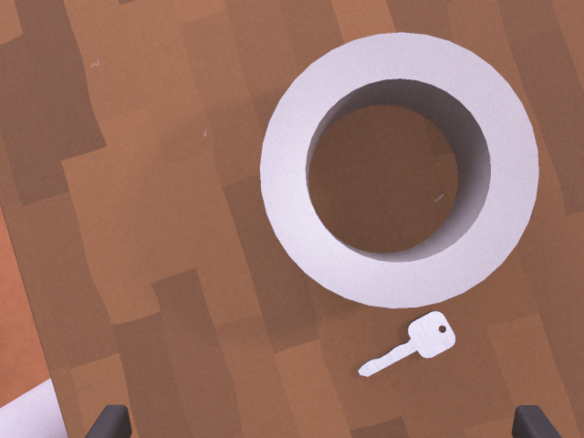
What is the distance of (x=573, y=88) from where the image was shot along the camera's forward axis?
0.795ft

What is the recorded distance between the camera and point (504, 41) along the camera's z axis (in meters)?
0.244

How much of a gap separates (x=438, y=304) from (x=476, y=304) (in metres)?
0.019

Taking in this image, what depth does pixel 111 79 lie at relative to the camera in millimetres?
256

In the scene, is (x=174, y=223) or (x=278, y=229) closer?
(x=278, y=229)

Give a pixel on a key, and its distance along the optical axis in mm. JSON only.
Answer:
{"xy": [418, 340], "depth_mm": 244}

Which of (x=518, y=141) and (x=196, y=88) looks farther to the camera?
(x=196, y=88)

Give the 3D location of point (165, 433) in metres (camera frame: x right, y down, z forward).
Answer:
(-0.067, 0.113, 0.256)

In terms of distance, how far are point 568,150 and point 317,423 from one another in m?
0.189

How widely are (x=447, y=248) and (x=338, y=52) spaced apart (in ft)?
0.304

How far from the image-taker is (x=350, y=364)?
250 millimetres

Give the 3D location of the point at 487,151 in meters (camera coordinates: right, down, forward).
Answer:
(0.081, -0.028, 0.200)

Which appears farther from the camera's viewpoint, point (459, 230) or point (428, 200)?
point (428, 200)

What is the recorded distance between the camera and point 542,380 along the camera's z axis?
244 mm

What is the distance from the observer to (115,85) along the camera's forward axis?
0.256m

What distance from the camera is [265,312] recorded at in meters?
0.252

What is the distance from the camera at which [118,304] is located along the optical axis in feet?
0.843

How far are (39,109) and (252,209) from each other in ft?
0.414
